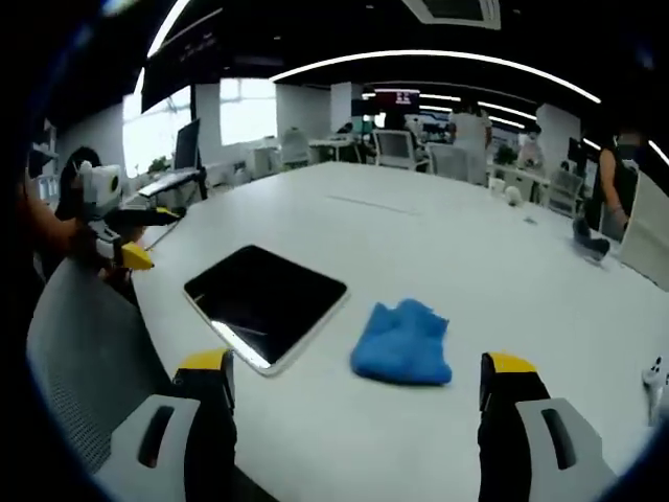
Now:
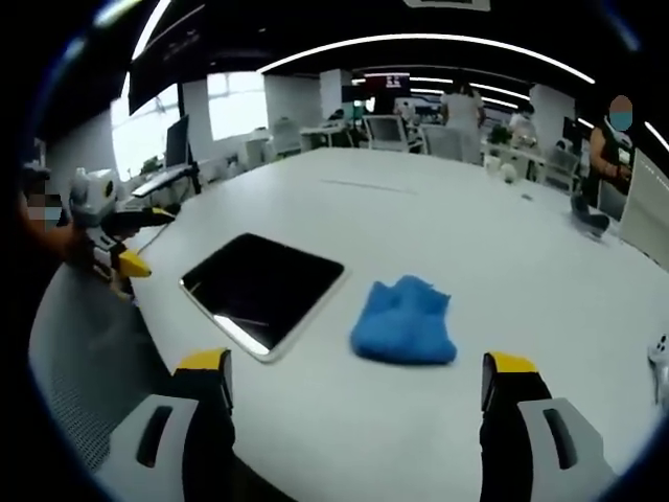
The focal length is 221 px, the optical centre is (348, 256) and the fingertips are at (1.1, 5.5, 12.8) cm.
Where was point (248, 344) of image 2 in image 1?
[249, 357]
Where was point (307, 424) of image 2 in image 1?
[307, 436]
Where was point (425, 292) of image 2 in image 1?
[425, 316]
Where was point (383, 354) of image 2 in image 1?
[381, 374]
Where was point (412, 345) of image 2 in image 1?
[410, 367]
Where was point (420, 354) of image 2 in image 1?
[418, 375]
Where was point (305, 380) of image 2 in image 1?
[306, 394]
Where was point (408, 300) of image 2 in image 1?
[408, 323]
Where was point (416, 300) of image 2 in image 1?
[416, 323]
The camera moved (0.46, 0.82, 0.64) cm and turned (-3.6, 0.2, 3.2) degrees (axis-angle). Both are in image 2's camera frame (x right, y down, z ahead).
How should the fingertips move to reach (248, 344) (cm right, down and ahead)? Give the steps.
Same point in image 1: (249, 357)
Lens distortion: too large to triangulate
Estimated depth: about 19.5 cm
Right of the camera: about -10.2 cm
Down from the camera: about 9.0 cm
Offset = (right, down, depth) - fingertips = (-10.2, 9.0, 19.5) - (1.1, 5.5, 12.8) = (-11.3, 3.5, 6.7) cm
Would the fingertips close on that exact spot? no
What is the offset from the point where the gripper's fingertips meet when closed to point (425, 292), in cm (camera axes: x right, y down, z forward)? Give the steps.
Same point in image 1: (425, 316)
Lens distortion: small
With the camera's turn undone = (425, 316) rotated by (3.6, -0.2, -3.2) degrees = (426, 297)
Disparity in y = 297 - 292 = 5 px, too small to triangulate
Estimated depth: about 22.2 cm
Right of the camera: about 8.2 cm
Down from the camera: about 3.8 cm
Offset = (right, down, depth) - fingertips = (8.2, 3.8, 22.2) - (1.1, 5.5, 12.8) = (7.1, -1.7, 9.4) cm
Would the fingertips close on that exact spot? no
